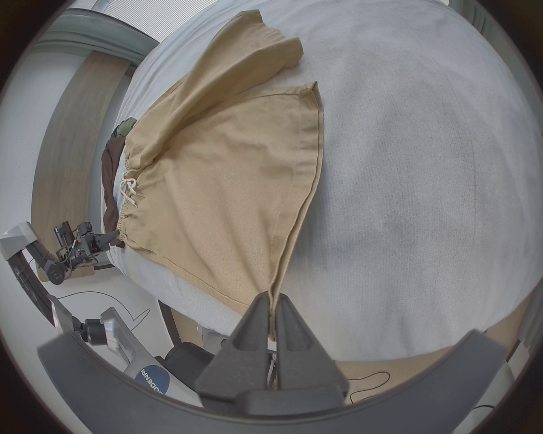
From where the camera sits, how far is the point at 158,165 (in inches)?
8.95

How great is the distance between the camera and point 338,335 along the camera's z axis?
131mm

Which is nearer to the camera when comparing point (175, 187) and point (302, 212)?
point (302, 212)

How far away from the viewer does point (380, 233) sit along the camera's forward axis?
0.379 feet

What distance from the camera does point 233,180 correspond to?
0.17 m

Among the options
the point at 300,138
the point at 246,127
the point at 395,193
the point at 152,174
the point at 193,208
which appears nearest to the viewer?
the point at 395,193

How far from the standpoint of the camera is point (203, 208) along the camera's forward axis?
7.30 inches

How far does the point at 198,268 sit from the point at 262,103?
0.24 m

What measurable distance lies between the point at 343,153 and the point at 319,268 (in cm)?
11.6

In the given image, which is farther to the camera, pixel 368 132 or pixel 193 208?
pixel 193 208

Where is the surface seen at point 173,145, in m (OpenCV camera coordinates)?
(-0.169, -0.124, 0.211)

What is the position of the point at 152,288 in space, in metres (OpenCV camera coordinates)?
(-0.308, 0.185, 0.292)

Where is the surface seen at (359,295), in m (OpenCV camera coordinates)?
(0.089, 0.079, 0.124)

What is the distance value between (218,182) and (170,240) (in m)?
0.14

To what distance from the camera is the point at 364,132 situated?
116mm

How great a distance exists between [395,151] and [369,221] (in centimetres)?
7.3

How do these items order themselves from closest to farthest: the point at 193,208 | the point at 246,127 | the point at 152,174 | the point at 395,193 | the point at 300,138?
the point at 395,193 < the point at 300,138 < the point at 246,127 < the point at 193,208 < the point at 152,174

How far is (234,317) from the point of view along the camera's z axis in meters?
0.19

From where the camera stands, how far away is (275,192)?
0.492 feet

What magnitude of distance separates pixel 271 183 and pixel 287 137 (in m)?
0.05

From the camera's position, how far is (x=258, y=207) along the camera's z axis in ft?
0.51

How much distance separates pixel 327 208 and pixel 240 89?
198mm

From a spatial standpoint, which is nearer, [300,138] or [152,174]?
[300,138]
